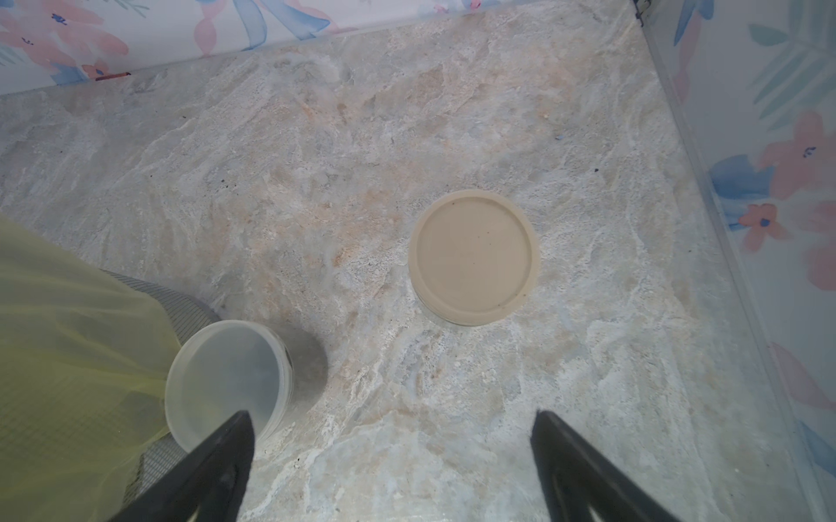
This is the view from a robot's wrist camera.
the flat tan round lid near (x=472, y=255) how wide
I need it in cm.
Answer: 7.8 centimeters
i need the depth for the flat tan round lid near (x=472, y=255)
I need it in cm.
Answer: 18.3 centimeters
